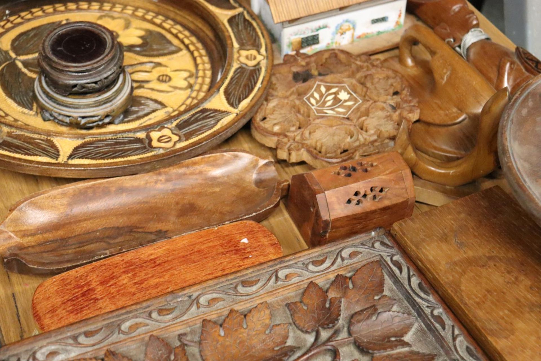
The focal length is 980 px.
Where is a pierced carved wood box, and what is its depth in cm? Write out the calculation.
Position in the image: (350, 197)
Edge pixels: (290, 215), (412, 180)
Apparent size = √((412 - 290)² + (215 - 180)²) = 127 px
Physical size ≈ 12.6 cm
Distance from the camera = focal length · physical size / apparent size = 980 · 12.6 / 127 = 97.2 cm
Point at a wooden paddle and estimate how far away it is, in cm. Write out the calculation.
Position in the image: (151, 273)
Edge pixels: (32, 307), (272, 236)
Apparent size = √((272 - 32)² + (307 - 236)²) = 250 px
Physical size ≈ 23.8 cm
Distance from the camera = focal length · physical size / apparent size = 980 · 23.8 / 250 = 93.3 cm
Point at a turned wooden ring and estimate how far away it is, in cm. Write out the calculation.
Position in the image: (81, 58)
Edge pixels: (38, 60), (122, 55)
Apparent size = √((122 - 38)² + (60 - 55)²) = 84 px
Physical size ≈ 8.9 cm
Distance from the camera = focal length · physical size / apparent size = 980 · 8.9 / 84 = 103.8 cm
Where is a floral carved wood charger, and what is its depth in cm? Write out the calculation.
Position in the image: (332, 108)
Edge pixels: (253, 120), (415, 100)
Apparent size = √((415 - 253)² + (120 - 100)²) = 163 px
Physical size ≈ 18.3 cm
Distance from the camera = focal length · physical size / apparent size = 980 · 18.3 / 163 = 110.0 cm
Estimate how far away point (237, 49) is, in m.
1.125
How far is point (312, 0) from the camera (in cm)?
113.0
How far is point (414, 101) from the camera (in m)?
1.099
